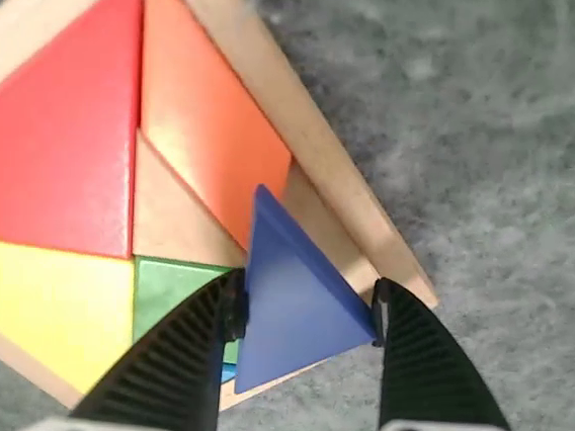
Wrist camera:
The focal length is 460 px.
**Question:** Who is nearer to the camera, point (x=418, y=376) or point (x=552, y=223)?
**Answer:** point (x=418, y=376)

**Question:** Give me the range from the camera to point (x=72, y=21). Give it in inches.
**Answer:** 3.8 inches

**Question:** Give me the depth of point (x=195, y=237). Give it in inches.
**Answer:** 5.0 inches

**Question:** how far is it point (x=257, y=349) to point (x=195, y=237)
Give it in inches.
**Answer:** 1.4 inches

